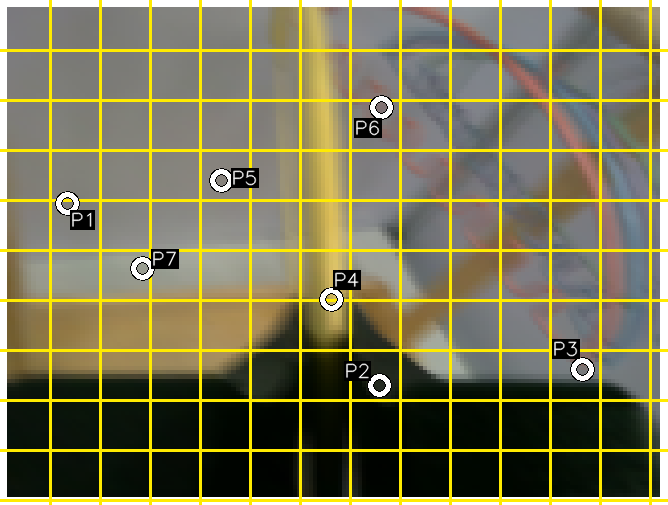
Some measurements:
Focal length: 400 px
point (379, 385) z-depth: 7.0 centimeters
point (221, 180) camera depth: 56.4 centimeters
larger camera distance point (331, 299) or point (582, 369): point (582, 369)
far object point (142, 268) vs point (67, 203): point (142, 268)
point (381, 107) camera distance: 58.8 centimeters
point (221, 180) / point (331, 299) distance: 49.8 centimeters
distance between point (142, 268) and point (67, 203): 15.1 centimeters
